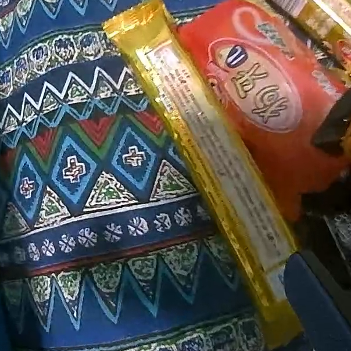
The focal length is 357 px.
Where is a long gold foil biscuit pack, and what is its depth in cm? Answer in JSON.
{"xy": [210, 159], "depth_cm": 18.1}
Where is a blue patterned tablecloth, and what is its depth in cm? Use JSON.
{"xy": [82, 165], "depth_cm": 20.9}
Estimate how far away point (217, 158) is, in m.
0.18
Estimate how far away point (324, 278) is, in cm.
8.4
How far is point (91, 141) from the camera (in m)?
0.21
